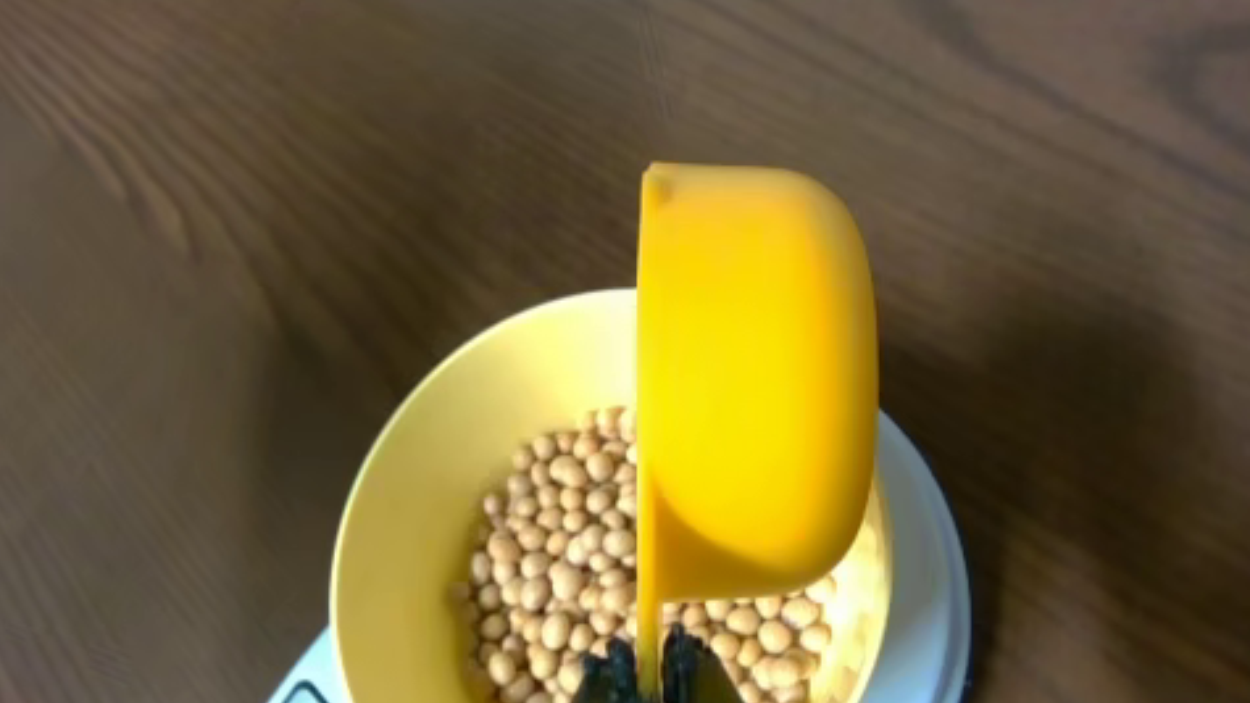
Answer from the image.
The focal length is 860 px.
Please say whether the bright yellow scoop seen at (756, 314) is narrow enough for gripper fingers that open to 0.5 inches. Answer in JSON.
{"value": false}
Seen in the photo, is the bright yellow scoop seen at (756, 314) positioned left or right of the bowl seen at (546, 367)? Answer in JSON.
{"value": "right"}
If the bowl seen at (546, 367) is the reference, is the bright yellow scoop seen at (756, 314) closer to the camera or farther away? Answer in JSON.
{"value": "closer"}
